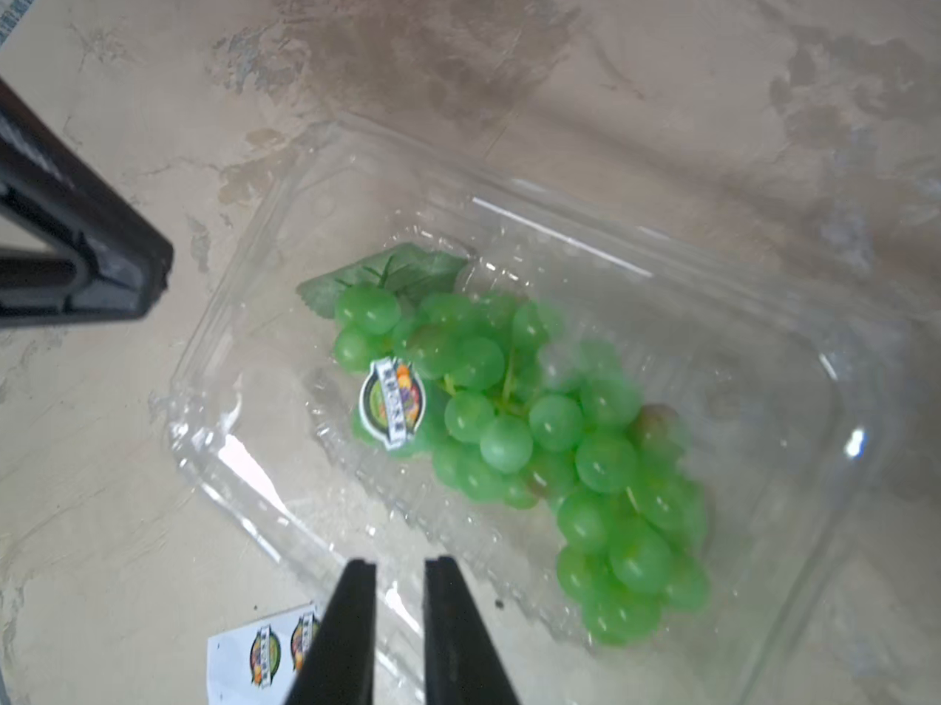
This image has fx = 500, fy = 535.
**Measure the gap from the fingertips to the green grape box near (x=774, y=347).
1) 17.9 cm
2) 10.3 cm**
1

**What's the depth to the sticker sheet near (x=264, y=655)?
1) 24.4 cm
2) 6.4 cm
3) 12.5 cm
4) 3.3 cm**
1

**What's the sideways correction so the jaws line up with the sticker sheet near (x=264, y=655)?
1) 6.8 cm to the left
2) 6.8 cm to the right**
1

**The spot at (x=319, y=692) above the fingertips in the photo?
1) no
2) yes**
1

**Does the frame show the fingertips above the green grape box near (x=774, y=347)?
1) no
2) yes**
1

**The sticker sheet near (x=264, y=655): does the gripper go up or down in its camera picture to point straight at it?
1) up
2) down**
2

